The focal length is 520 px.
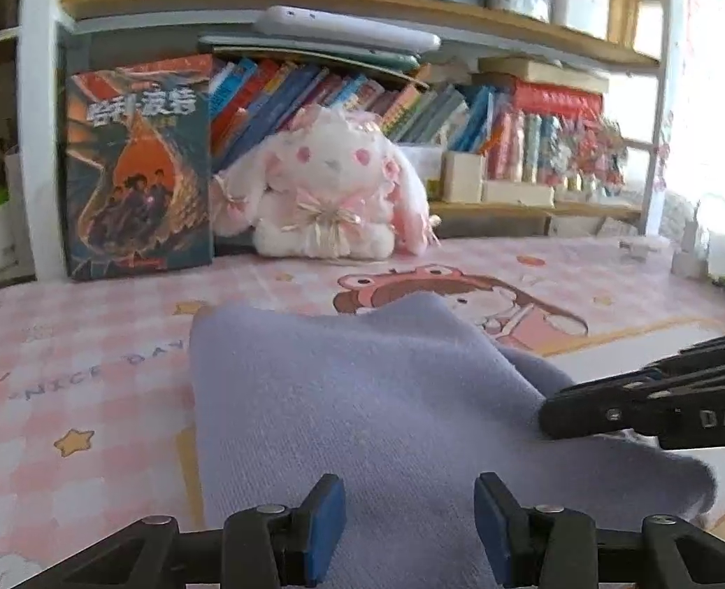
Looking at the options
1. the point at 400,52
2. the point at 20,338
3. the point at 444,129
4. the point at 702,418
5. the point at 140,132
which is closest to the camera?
the point at 702,418

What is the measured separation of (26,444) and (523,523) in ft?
0.949

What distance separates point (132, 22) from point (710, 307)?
81.5cm

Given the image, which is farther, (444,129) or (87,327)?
(444,129)

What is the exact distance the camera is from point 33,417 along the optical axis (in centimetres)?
28.3

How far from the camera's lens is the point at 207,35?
22.68 inches

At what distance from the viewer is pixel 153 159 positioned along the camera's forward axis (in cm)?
51.7

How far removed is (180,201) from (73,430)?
0.309m

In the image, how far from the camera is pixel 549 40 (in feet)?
2.365

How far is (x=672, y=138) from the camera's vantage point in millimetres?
809

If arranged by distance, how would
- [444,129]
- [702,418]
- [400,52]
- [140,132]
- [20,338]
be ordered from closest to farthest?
[702,418] < [20,338] < [140,132] < [400,52] < [444,129]

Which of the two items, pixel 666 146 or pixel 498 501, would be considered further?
pixel 666 146

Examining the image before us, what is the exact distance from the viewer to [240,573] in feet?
0.233

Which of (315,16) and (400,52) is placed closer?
(315,16)

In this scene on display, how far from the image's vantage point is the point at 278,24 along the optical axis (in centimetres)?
53.7

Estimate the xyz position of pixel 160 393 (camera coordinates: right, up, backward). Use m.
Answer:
(-0.132, -0.061, -0.317)

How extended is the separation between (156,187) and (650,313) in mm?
534

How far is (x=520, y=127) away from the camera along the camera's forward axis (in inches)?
30.70

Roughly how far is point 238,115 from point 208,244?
0.654 ft

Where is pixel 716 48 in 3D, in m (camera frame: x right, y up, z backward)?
(1.017, 0.780, -1.167)

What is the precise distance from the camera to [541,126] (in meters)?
0.795

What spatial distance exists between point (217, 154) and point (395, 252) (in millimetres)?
256

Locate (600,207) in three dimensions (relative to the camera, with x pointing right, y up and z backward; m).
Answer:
(0.406, 0.160, -0.831)
